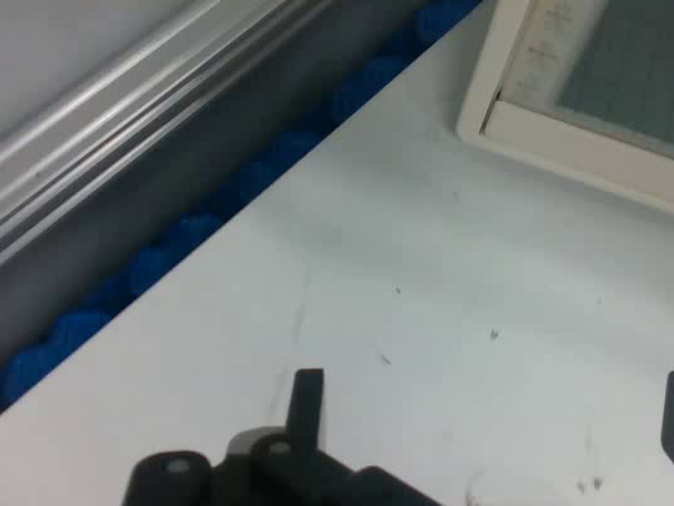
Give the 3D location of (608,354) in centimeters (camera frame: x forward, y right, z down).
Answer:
(54.0, 19.3, 7.2)

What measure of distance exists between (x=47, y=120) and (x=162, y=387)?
0.687 ft

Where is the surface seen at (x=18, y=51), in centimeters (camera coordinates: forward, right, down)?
(51.7, -21.0, -13.3)

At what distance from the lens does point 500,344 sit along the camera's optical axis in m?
0.541

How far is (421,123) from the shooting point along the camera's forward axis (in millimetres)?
620

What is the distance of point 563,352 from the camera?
0.540 m

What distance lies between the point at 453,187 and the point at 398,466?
21.8 cm

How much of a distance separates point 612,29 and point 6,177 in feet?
1.352

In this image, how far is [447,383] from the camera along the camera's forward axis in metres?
0.527

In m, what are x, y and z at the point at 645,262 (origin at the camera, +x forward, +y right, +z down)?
(0.572, 0.232, 0.007)

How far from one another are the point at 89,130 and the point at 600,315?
0.396m

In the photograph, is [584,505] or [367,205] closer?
[584,505]

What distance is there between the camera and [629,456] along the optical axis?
51.0cm

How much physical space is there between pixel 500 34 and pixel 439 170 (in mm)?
135

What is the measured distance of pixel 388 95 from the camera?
63.1cm

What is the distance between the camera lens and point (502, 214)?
586 mm

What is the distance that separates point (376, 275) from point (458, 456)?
0.140 meters

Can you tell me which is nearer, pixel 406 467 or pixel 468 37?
pixel 406 467

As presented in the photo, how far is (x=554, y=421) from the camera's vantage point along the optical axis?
1.701 ft

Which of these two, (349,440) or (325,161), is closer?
(349,440)

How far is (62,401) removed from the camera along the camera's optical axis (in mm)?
514
